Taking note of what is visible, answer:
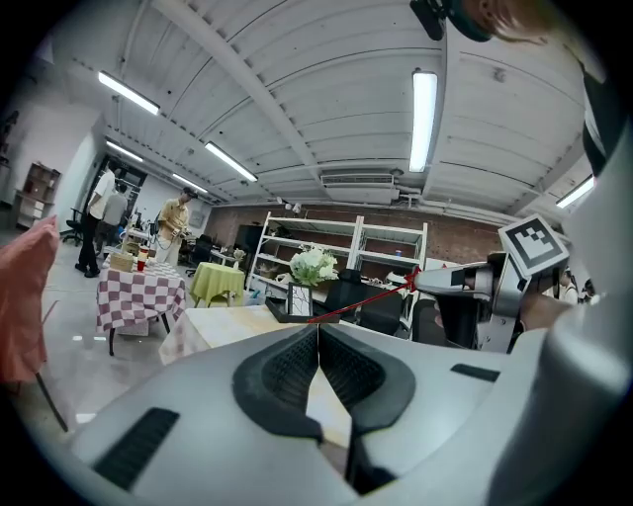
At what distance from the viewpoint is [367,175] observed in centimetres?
218.6

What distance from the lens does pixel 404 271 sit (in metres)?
2.272

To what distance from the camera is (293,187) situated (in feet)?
11.279

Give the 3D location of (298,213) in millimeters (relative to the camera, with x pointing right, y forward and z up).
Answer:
(-365, 2994, 792)

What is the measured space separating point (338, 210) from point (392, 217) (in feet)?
3.671

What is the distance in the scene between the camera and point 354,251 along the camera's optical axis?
2174 mm

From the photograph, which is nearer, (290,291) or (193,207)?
(290,291)

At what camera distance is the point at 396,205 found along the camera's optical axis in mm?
2530

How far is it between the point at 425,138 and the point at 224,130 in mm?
2988

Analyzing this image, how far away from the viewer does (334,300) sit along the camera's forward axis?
5.828 ft

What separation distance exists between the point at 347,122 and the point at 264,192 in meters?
2.987

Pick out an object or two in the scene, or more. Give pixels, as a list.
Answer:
- stick (360, 301)

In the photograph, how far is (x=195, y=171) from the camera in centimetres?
329.9

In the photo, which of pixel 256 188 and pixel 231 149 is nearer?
pixel 231 149

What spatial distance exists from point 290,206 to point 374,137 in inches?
76.96

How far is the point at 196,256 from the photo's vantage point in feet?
11.045

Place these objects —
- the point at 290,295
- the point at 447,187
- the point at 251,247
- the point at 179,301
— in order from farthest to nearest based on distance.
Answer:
the point at 251,247, the point at 447,187, the point at 179,301, the point at 290,295

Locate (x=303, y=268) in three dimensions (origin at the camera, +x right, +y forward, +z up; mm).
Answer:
(-61, 702, -75)
